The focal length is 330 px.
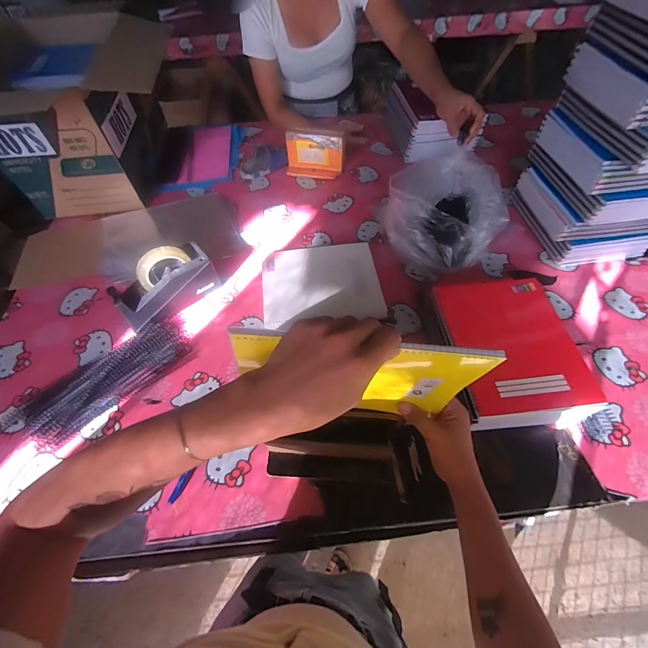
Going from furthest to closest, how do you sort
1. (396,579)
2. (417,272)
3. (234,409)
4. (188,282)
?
(396,579) → (417,272) → (188,282) → (234,409)

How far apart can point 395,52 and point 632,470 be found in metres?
1.040

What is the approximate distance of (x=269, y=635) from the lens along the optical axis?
25.5 cm

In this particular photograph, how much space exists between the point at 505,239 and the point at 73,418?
39.09 inches

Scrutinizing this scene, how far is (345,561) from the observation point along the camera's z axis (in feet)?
3.946

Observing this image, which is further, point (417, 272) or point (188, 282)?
point (417, 272)

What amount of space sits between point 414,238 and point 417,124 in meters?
0.430

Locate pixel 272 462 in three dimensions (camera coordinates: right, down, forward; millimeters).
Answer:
(-85, 229, 551)

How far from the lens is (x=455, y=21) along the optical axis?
1.825 metres

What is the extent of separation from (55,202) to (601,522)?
2138mm

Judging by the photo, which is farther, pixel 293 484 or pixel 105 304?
pixel 105 304

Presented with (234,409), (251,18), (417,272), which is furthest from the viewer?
(251,18)

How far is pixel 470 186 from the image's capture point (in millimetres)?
786

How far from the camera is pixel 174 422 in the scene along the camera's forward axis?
268 mm

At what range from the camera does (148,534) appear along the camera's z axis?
1.638 feet

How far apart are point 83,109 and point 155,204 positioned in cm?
25.4

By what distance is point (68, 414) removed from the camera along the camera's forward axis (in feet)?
1.939

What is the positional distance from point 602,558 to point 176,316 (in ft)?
5.561

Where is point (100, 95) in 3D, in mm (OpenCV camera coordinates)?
(-499, -512, 743)

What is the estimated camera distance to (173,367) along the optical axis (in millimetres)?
656

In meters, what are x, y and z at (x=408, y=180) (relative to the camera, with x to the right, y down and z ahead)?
(0.190, -0.322, 0.747)

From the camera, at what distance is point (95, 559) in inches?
19.06
